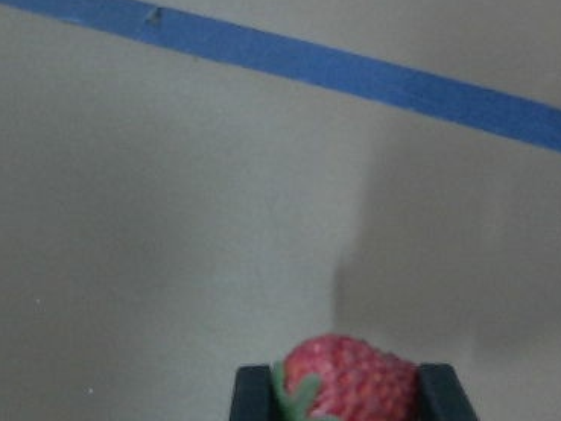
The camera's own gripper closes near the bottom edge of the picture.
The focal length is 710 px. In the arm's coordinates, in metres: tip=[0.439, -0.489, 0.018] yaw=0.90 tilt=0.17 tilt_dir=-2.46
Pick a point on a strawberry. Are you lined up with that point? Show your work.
Strawberry: at (344, 392)
Where the gripper would land: (344, 410)
Gap right in the picture ~ 0.001 m
Gap up in the picture ~ 0.013 m
Picture right, in the arm's axes = (cos(yaw), sin(yaw)) = (cos(0.90), sin(0.90)) = (0.622, 0.783)
Picture up, in the arm's axes = (-sin(yaw), cos(yaw)) = (-0.783, 0.622)
Move = gap right * picture right + gap up * picture up = 0.001 * (0.622, 0.783) + 0.013 * (-0.783, 0.622) = (-0.010, 0.009) m
Goal = tip + move = (0.439, -0.489) + (-0.010, 0.009) = (0.429, -0.480) m
Distance to move = sqrt((-0.010)**2 + 0.009**2) = 0.013 m
Lined up (within 0.02 m)? 0.013 < 0.02, so yes
